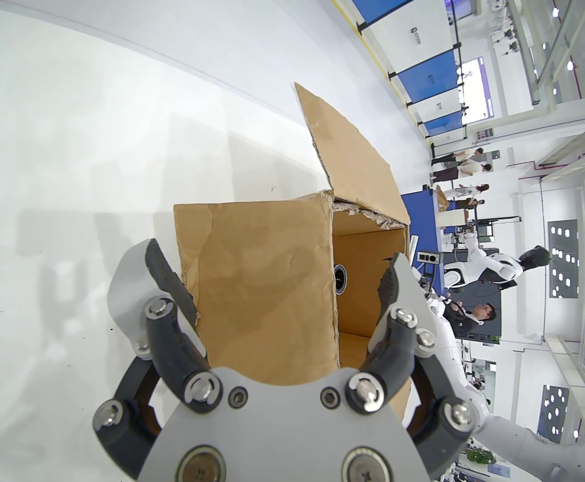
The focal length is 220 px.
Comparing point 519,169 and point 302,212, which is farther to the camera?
point 519,169

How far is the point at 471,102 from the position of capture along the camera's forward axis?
194.52 inches

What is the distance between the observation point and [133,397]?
71mm

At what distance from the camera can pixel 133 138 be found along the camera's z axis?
20.8 cm

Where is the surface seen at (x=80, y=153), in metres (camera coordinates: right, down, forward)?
(-0.174, -0.080, 0.175)

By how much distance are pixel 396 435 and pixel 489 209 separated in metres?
7.989

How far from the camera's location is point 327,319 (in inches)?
6.30

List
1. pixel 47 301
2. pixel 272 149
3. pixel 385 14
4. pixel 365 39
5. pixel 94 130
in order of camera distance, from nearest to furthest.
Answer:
1. pixel 47 301
2. pixel 94 130
3. pixel 272 149
4. pixel 385 14
5. pixel 365 39

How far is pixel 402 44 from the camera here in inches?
118.19

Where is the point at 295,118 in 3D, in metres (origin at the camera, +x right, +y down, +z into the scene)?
(0.081, -0.967, 1.618)

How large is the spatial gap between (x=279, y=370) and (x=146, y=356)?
0.108 metres

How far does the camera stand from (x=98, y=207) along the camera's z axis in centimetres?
18.4

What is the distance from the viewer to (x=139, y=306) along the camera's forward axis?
0.082 meters

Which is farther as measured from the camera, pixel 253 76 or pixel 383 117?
pixel 383 117

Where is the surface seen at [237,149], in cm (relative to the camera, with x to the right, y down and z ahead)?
(-6.7, -13.9, 30.9)

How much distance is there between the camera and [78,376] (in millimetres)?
165

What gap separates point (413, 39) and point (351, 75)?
5.166 feet

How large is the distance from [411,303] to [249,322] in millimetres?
112

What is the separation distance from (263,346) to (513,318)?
7747 millimetres

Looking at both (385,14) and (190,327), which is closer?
(190,327)

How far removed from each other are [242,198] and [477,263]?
2492 millimetres

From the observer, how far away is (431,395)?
7.0 cm

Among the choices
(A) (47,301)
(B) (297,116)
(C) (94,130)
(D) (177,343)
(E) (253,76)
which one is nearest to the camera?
(D) (177,343)
